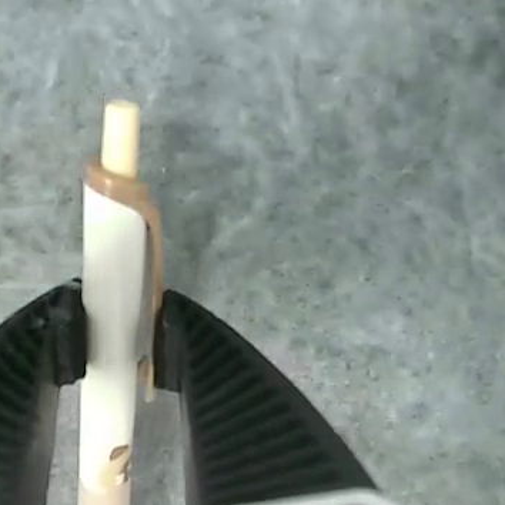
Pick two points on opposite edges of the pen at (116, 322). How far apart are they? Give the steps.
Real size ≈ 1.3 cm
Edge pixels: (88, 322), (153, 324)
Size in the image = √((153 − 88)² + (324 − 322)²) = 65 px
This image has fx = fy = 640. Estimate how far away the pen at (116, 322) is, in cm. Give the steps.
Depth = focal length × real size / size in the image = 640 × 1.3 / 65 = 12.8 cm
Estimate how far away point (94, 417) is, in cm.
12.7
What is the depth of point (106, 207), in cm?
11.4
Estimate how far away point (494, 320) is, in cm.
14.0
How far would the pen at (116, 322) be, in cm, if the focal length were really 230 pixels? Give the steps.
Depth = focal length × real size / size in the image = 230 × 1.3 / 65 = 4.6 cm
